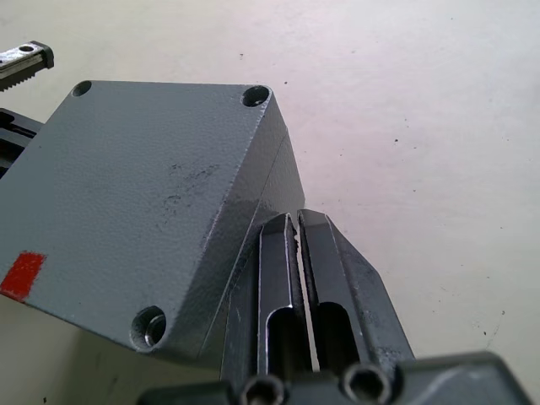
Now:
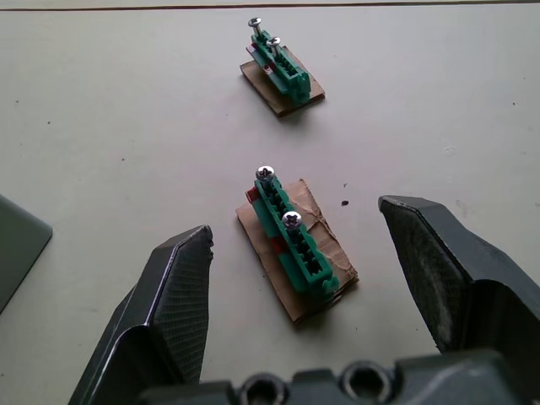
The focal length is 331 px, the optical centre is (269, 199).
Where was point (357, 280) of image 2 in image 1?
out of view
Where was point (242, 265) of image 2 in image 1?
out of view
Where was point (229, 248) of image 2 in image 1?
out of view
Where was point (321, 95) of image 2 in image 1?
out of view
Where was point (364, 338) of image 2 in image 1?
out of view
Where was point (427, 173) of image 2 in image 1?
out of view
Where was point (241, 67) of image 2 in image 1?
out of view
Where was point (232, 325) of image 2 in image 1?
out of view
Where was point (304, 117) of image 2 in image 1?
out of view
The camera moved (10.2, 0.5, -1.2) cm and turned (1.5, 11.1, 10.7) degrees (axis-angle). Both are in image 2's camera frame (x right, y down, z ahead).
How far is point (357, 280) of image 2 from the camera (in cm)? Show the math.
Same point in image 1: out of view, so can't triangulate
Estimated depth ≈ 10.7 cm
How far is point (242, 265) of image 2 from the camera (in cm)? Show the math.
Same point in image 1: out of view, so can't triangulate
Estimated depth ≈ 11.5 cm
